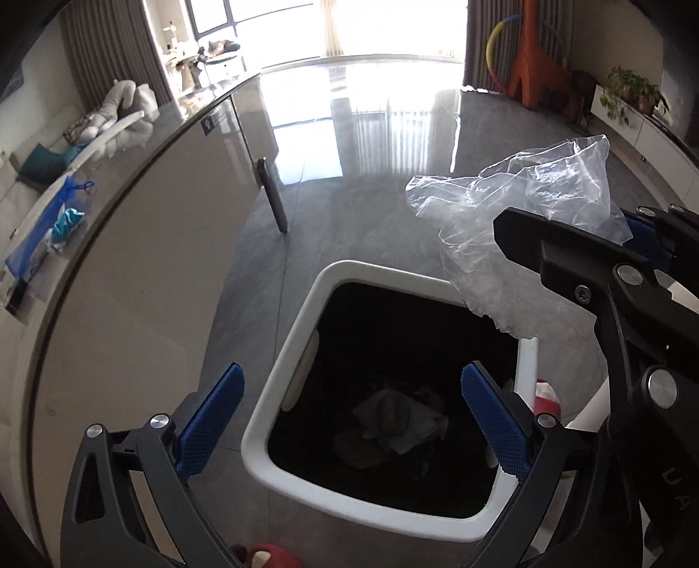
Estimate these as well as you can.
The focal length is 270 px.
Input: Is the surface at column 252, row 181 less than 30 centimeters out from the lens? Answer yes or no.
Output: no
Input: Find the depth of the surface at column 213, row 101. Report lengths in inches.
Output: 12 inches
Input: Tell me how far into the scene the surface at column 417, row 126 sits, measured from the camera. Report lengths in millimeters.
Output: 1045 millimeters
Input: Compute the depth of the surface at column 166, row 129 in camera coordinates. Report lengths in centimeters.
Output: 26 centimeters
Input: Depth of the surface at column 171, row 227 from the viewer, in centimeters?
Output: 26 centimeters
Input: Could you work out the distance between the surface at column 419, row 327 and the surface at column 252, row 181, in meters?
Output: 0.43 meters
